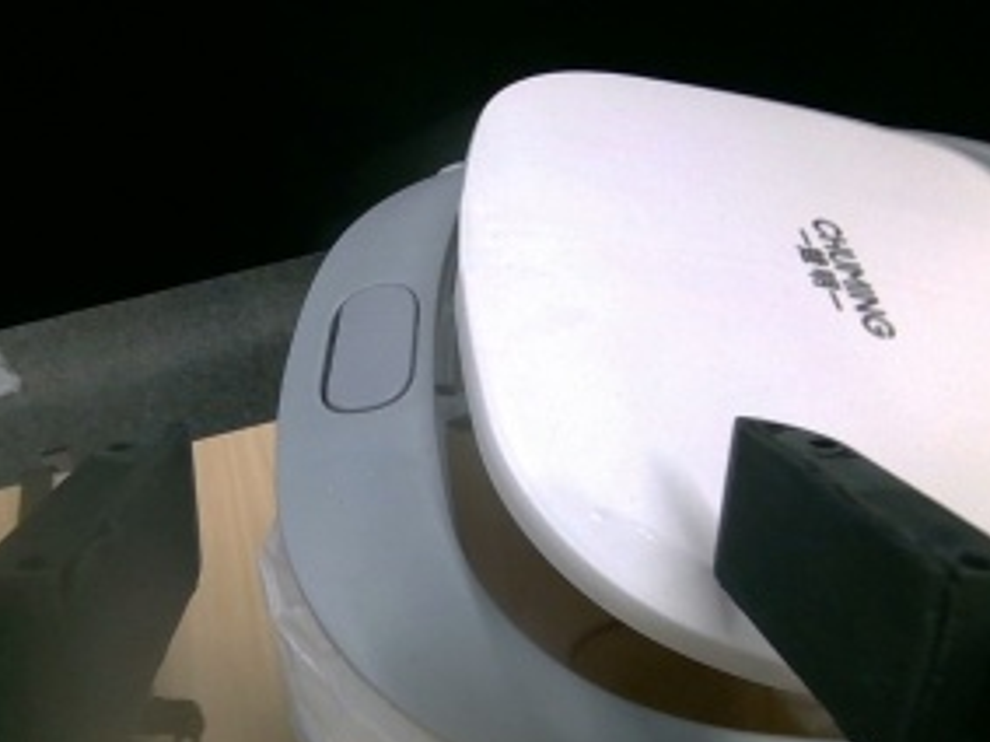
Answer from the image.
(1) From this vantage point, how far off is the grey release button at [372, 334], in mm?
Solution: Roughly 175 mm.
(2) How much is the width of the grey release button at [372, 334], in mm?
Solution: Roughly 20 mm.
